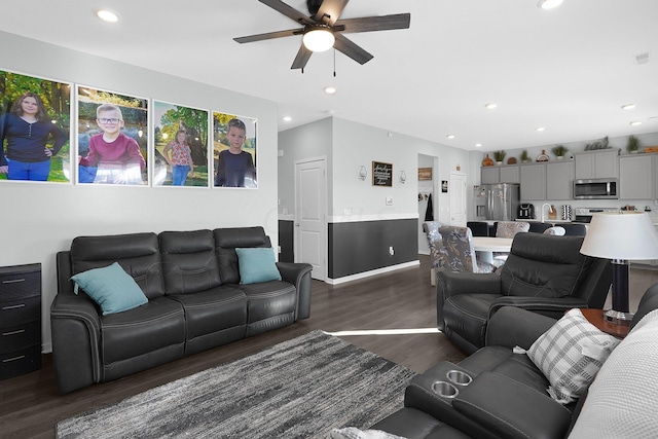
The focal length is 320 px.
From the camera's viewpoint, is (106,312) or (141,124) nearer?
(106,312)

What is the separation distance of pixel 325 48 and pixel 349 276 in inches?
151

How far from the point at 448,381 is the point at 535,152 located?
8.45 meters

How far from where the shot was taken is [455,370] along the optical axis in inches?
60.6

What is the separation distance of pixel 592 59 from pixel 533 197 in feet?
17.3

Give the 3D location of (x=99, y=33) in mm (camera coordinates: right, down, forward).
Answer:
(-1965, -1592, 2777)

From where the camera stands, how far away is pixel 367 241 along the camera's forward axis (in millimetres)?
5816

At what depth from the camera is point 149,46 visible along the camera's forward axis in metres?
3.02

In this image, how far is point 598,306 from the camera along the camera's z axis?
246 centimetres

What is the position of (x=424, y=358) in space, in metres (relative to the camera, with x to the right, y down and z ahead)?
(0.80, 1.17, 2.75)

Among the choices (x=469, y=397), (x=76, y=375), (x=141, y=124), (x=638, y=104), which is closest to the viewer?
(x=469, y=397)

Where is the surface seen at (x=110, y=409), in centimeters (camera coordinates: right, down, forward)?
(-139, 121, 206)

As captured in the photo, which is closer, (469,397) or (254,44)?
(469,397)

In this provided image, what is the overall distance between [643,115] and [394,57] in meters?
4.96

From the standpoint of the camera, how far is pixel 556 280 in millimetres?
2660

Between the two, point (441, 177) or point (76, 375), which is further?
point (441, 177)

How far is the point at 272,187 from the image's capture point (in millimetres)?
4535

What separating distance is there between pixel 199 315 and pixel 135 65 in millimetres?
2688

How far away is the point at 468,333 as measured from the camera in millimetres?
2602

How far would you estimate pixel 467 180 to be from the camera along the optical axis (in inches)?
341

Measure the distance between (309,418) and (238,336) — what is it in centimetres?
132

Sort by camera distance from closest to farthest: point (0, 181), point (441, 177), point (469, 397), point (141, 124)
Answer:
point (469, 397) < point (0, 181) < point (141, 124) < point (441, 177)

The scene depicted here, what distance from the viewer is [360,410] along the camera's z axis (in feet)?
6.66
